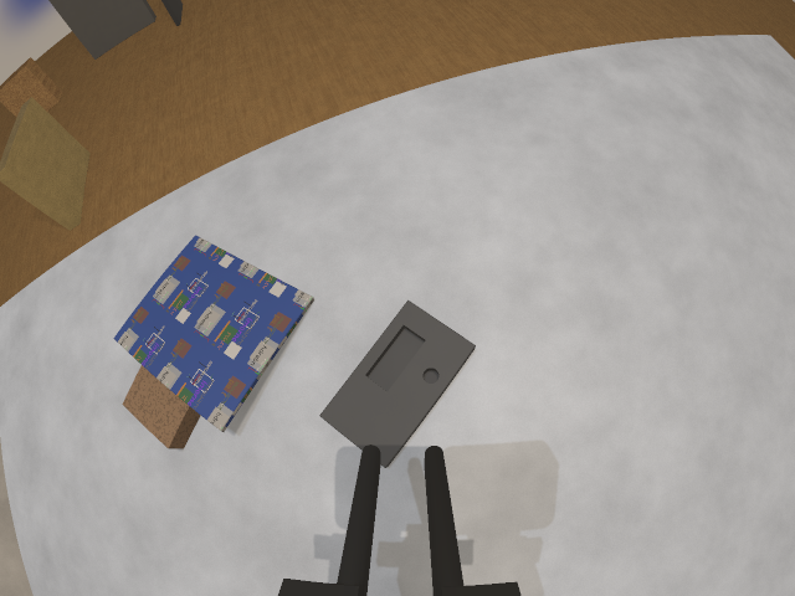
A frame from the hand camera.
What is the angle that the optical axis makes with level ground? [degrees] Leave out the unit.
69

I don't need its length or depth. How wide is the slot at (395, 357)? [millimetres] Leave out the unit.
16

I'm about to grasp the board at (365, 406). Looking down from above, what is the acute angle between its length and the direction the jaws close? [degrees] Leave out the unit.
54

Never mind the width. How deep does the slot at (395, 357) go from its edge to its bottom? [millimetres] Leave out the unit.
7

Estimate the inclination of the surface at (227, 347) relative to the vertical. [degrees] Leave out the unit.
79

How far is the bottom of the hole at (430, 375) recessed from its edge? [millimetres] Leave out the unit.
9

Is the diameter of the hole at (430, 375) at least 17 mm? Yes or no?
no

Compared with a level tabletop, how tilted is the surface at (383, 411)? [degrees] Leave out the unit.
0

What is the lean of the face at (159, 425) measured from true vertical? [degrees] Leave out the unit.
90

